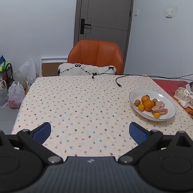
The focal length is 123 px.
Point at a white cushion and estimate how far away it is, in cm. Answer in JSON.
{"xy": [87, 69], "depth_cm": 96.4}
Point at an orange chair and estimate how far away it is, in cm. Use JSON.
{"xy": [95, 54], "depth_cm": 104.4}
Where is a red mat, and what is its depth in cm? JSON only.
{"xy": [169, 84], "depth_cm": 71.0}
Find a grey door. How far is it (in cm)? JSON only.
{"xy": [105, 11], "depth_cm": 150.4}
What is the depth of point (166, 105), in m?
0.45
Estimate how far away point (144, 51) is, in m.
1.46
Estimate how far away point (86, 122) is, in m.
0.38
